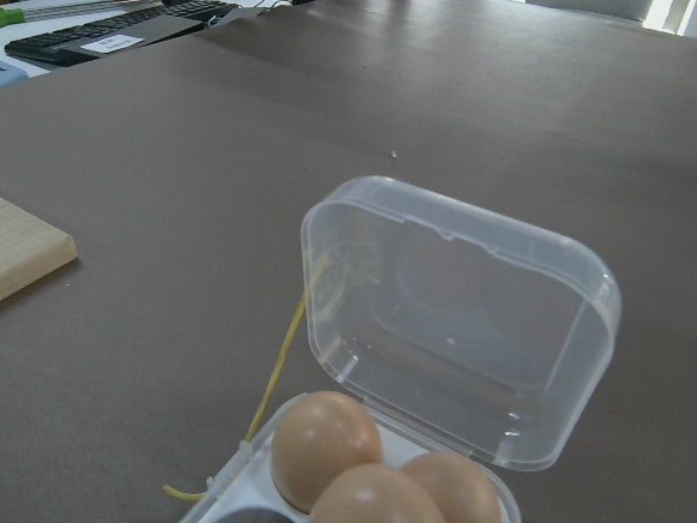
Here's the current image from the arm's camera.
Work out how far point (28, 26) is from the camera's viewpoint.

Its depth is about 107.1 cm.

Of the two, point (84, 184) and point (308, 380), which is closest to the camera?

Point (308, 380) is the nearer one.

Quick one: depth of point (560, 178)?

Close to 48.9 cm.

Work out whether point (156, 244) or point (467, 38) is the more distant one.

The farther one is point (467, 38).

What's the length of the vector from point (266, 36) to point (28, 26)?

Around 62.1 cm, point to point.

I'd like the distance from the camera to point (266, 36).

The camera is 75.6 cm from point (266, 36).

